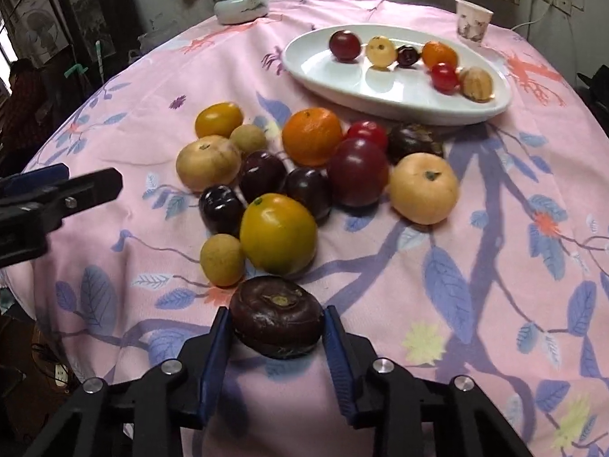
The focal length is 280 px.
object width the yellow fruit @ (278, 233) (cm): 3.7
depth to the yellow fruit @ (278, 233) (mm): 122
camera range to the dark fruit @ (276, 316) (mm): 106
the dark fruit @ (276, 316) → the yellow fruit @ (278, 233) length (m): 0.037
